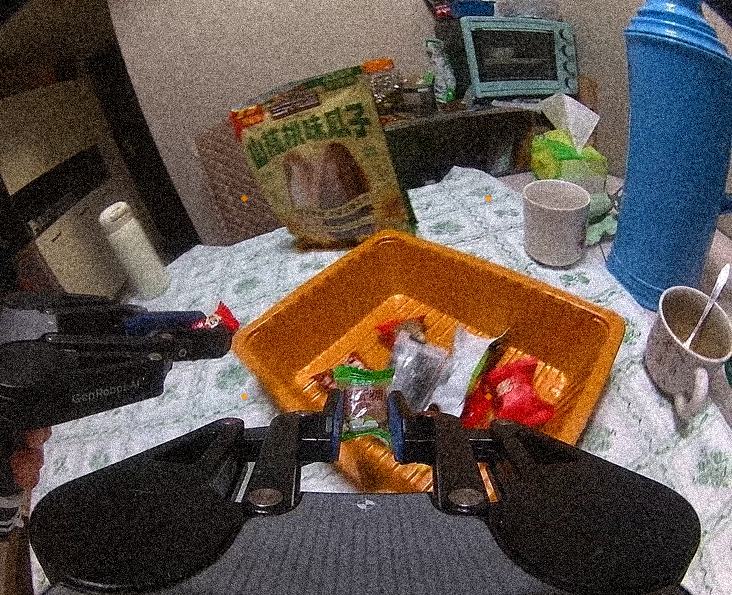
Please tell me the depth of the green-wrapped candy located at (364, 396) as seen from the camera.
0.134 m

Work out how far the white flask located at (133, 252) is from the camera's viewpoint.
0.496 m

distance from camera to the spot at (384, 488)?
0.195 m

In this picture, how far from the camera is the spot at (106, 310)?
0.165 m

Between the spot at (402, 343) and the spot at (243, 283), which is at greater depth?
the spot at (243, 283)

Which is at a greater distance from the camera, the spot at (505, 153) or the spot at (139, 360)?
the spot at (505, 153)

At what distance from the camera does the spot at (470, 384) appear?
0.257 m

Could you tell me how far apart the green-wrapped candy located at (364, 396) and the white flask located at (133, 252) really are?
0.564 m

